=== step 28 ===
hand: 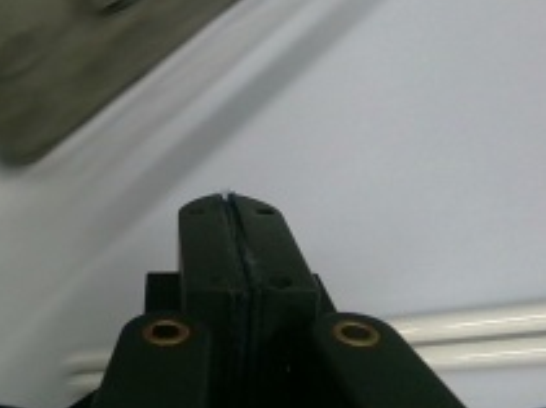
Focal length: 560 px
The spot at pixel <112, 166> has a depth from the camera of 5.8 inches.
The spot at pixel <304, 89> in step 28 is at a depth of 6.4 inches.
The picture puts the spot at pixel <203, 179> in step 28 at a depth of 5.9 inches.
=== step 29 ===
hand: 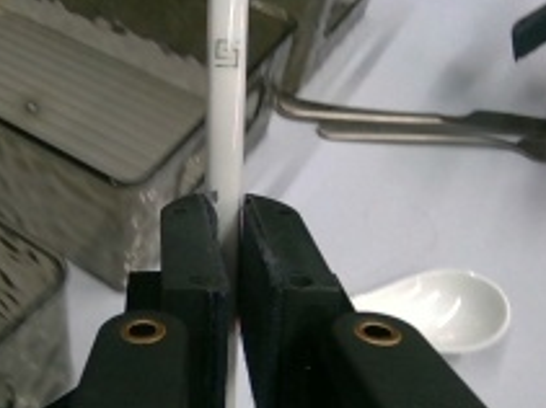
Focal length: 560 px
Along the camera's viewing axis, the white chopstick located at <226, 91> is 3.9 inches out.
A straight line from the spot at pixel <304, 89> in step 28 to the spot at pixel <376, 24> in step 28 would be 1.2 inches long.
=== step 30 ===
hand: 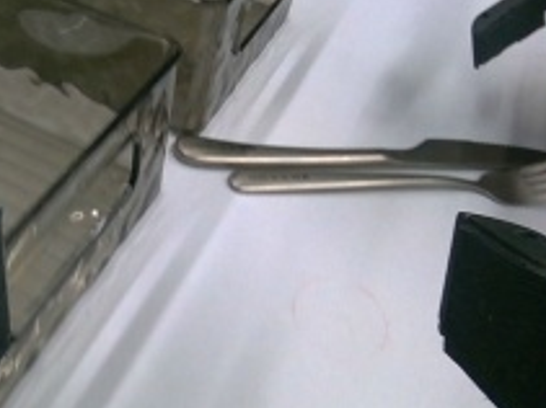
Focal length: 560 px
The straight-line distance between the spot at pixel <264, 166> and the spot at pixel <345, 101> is 3.1 inches.
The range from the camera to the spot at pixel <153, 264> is 9.1 inches.
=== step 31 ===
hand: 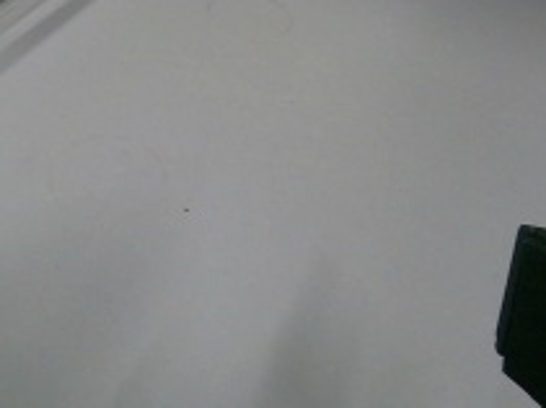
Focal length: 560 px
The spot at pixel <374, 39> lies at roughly 10.7 inches from the camera.
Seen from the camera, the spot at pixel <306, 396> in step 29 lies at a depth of 3.1 inches.
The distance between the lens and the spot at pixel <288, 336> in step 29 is 3.1 inches.
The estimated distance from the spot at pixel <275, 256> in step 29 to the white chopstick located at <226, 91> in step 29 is 1.3 inches.
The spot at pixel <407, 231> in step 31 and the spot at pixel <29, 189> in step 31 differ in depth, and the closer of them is the spot at pixel <29, 189> in step 31.
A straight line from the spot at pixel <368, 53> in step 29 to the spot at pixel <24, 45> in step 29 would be 9.9 inches long.
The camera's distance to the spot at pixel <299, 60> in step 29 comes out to 14.1 inches.
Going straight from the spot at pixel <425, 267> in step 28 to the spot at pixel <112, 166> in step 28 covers 3.3 inches.
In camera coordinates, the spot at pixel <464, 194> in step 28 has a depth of 6.1 inches.
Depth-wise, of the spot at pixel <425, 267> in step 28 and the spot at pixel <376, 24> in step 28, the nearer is the spot at pixel <425, 267> in step 28.
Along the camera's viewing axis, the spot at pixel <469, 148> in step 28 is 6.3 inches out.
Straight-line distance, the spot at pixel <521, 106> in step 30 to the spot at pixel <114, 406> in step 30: 11.6 inches.
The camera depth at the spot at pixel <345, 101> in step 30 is 13.1 inches.
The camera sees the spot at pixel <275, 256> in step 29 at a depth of 3.3 inches.
